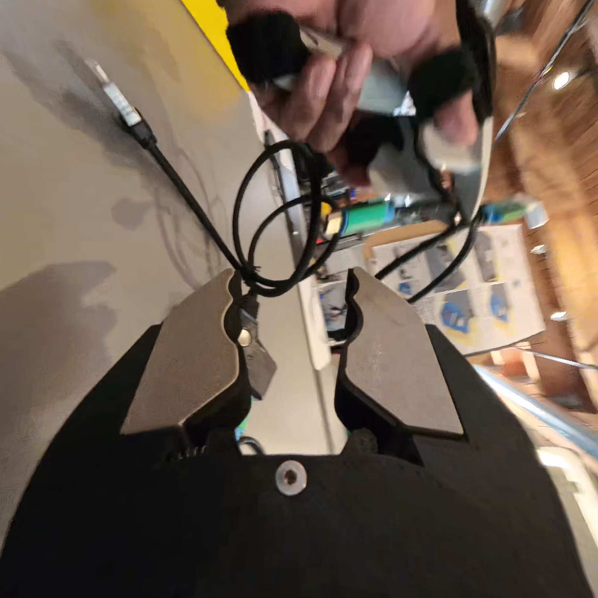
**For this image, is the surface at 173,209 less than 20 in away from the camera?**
yes

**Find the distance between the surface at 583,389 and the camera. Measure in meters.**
3.550 m

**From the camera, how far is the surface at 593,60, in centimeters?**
230.5 cm

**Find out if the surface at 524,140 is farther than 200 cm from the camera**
yes

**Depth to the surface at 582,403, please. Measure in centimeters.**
360.9 cm

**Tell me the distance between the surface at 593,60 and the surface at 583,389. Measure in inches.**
141.2 in

